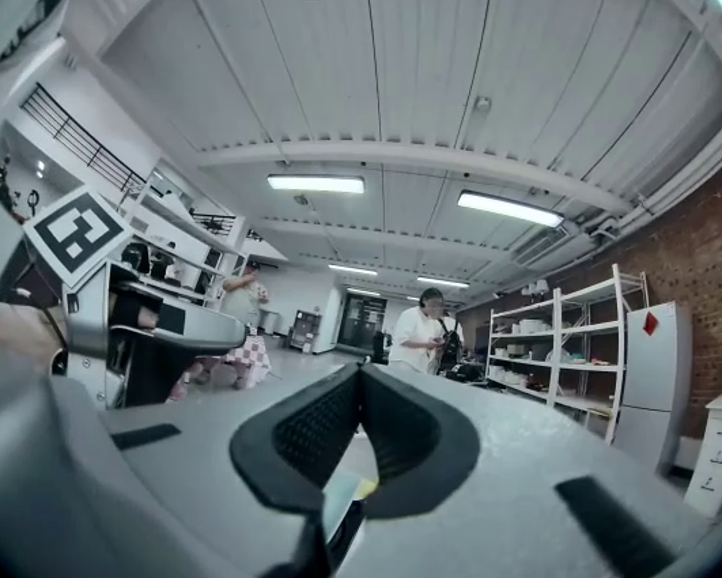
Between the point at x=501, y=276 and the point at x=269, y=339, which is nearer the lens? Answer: The point at x=501, y=276.
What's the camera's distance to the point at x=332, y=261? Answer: 5.18 m.
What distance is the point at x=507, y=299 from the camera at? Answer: 4.23 m.
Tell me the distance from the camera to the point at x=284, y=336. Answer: 5.54 m.
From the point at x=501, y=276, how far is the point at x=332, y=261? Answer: 4.15 m.
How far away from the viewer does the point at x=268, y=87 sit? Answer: 1.22 m.
